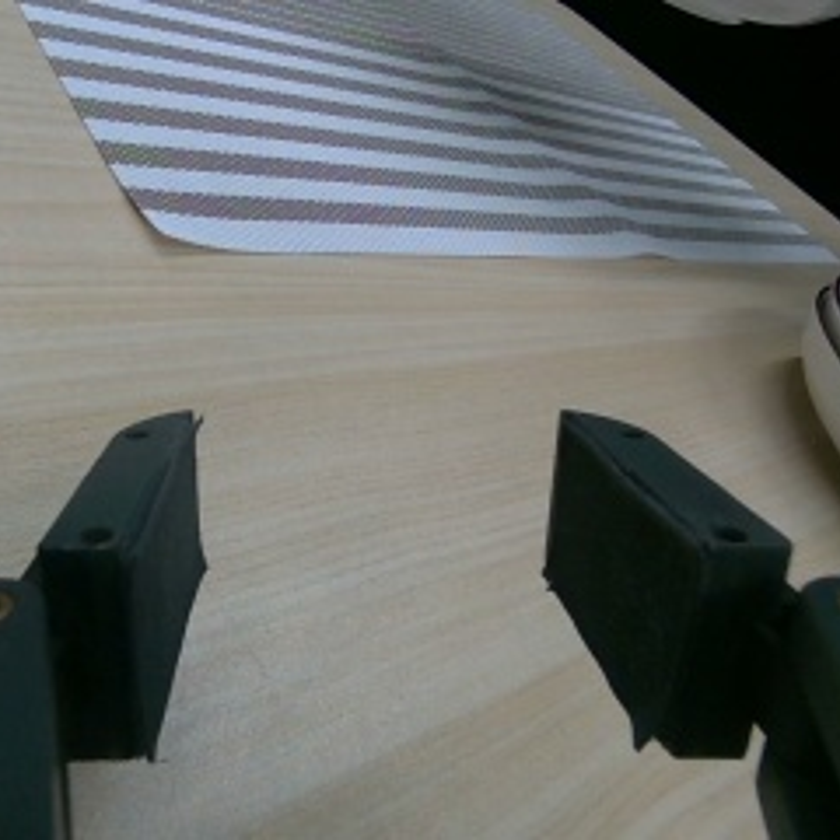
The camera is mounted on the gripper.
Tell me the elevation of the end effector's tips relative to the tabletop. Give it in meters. 0.039
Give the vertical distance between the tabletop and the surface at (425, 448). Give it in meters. 0.000
